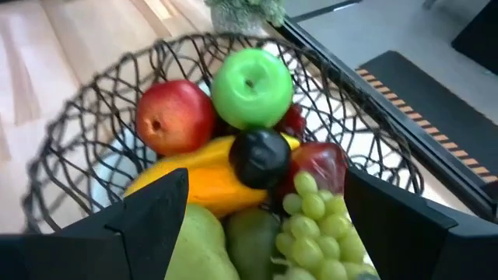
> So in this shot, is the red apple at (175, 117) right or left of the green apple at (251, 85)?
Left.
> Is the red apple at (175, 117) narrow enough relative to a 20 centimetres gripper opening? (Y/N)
Y.
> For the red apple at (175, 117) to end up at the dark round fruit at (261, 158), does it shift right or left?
Right.
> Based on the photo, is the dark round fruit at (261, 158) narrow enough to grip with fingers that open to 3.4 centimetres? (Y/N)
N.
